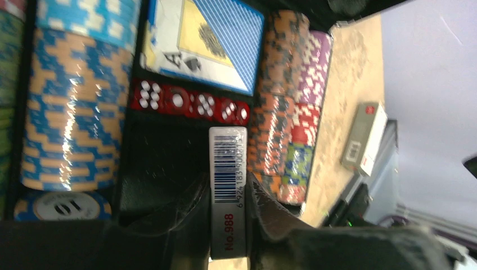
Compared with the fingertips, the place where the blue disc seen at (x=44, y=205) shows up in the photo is lower.
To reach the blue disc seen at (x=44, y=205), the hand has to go left.
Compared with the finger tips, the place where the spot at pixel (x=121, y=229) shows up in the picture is lower.
